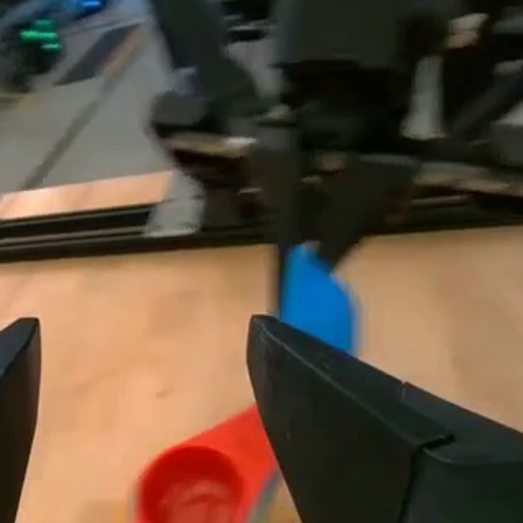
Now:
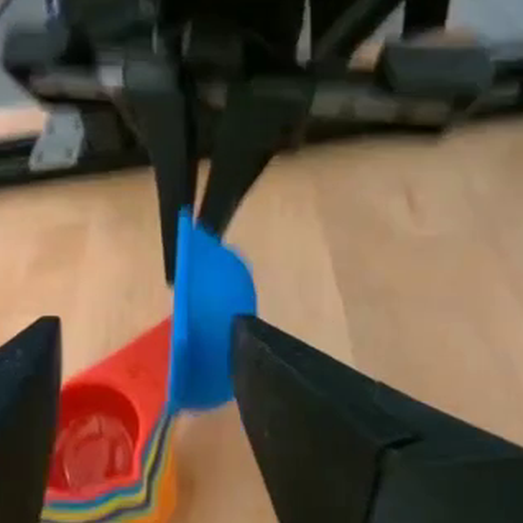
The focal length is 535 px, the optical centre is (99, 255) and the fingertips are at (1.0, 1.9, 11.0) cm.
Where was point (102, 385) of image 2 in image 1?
[211, 451]
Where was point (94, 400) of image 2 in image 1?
[203, 465]
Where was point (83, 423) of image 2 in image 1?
[190, 485]
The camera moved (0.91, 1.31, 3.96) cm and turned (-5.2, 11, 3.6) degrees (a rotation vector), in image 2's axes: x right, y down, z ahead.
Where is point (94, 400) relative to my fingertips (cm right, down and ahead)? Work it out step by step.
Same point in image 1: (203, 465)
Lens distortion: small, but the point shifts too little to triangulate reliably
Depth by eye ~ 26.4 cm
Right of the camera = (x - centre x) * depth / focal length = (94 - 99) * 26.4 / 535 = -0.2 cm
Down from the camera = (y - centre y) * depth / focal length = (400 - 255) * 26.4 / 535 = 7.2 cm
Offset = (right, down, depth) - fingertips = (-0.2, 7.2, 26.4) - (1.0, 1.9, 11.0) = (-1.2, 5.3, 15.4) cm
If I closed now, would that point be between the fingertips? no
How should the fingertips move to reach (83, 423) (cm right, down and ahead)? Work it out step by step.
Same point in image 1: (190, 485)
Lens distortion: small, but the point shifts too little to triangulate reliably
Depth by eye ~ 26.4 cm
Right of the camera = (x - centre x) * depth / focal length = (83 - 99) * 26.4 / 535 = -0.8 cm
Down from the camera = (y - centre y) * depth / focal length = (423 - 255) * 26.4 / 535 = 8.3 cm
Offset = (right, down, depth) - fingertips = (-0.8, 8.3, 26.4) - (1.0, 1.9, 11.0) = (-1.8, 6.4, 15.4) cm
If I closed now, would that point be between the fingertips? no
